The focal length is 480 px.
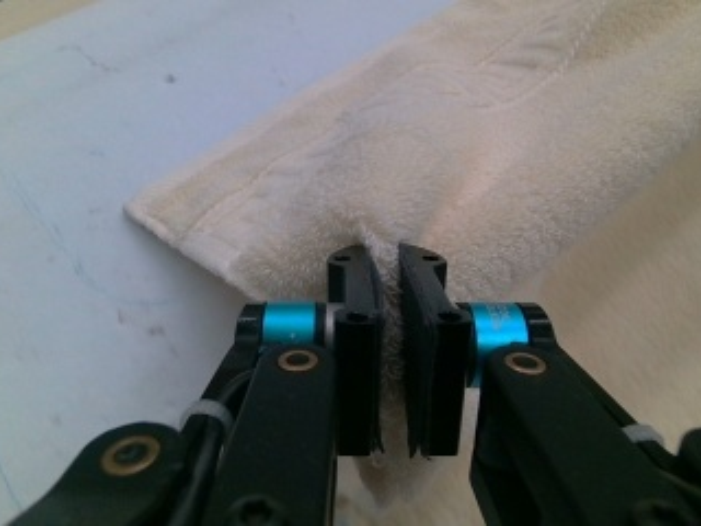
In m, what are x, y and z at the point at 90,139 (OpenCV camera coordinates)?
(-0.122, -0.058, 0.219)

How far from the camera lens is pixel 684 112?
174 millimetres

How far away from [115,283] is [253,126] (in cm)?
9.7

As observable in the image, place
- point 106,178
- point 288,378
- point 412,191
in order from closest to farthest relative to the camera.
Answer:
point 288,378 < point 412,191 < point 106,178

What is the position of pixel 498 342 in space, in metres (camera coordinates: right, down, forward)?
(0.025, 0.014, 0.082)

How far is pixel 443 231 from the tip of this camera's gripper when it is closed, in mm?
39

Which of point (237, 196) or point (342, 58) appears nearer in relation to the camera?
point (237, 196)

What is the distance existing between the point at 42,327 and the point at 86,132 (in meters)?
0.102

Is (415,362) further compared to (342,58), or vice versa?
(342,58)

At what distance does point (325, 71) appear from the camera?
250 mm

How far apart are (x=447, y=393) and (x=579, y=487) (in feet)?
0.106

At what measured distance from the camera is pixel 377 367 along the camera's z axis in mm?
83

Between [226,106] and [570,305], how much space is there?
0.590 feet

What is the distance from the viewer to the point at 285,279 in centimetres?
13.7

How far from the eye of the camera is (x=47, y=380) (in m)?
0.157

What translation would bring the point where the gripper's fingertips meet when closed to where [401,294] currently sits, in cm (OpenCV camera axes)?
(0.5, -0.1, -1.0)

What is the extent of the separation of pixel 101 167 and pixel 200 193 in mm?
51

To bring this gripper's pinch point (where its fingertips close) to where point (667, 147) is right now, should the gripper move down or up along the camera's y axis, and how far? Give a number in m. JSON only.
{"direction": "up", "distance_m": 0.048}

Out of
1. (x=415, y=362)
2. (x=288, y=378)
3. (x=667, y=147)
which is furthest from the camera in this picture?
(x=667, y=147)

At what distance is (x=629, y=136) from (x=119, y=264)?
19.3cm

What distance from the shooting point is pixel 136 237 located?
0.190 meters

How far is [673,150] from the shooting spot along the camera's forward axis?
17.1cm

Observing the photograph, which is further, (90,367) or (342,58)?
(342,58)

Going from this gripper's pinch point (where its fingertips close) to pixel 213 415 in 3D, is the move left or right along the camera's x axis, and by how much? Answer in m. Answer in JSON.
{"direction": "left", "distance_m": 0.025}

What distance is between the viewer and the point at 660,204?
0.694ft

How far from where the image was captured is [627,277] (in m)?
0.190

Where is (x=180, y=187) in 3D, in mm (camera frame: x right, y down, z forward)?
(-73, -33, 202)
